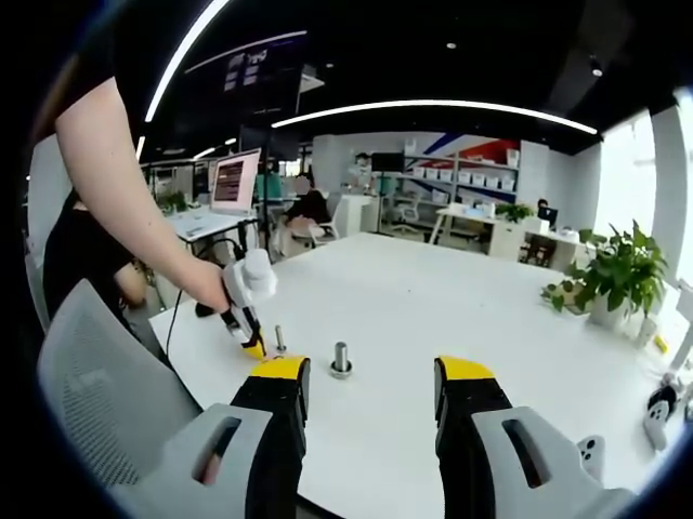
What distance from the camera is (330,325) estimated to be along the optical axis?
47.5 centimetres

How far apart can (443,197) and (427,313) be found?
4.896 metres

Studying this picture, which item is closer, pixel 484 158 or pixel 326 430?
pixel 326 430

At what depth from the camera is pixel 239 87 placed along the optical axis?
0.533 metres

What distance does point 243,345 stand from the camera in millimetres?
312

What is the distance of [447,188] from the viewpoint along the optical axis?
4801mm

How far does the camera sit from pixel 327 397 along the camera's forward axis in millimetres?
296

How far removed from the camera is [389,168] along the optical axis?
3.867m

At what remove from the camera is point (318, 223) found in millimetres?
2508

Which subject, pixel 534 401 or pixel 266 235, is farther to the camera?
pixel 266 235

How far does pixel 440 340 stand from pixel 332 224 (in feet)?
7.464

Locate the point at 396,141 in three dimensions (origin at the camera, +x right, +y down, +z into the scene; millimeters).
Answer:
(802, -2926, 5138)

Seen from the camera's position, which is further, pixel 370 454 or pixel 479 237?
pixel 479 237

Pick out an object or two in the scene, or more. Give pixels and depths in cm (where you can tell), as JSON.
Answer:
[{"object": "short stud", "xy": [279, 338], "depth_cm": 37.7}, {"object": "potted plant", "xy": [617, 276]}, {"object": "grey mesh chair", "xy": [97, 368]}, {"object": "tall stud", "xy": [341, 359], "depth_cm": 33.1}]

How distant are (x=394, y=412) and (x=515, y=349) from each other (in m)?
0.310

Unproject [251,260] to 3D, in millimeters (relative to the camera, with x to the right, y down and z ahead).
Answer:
(-151, 2, 280)

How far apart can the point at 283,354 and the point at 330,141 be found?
21.073 ft

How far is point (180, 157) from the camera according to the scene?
139.28 inches
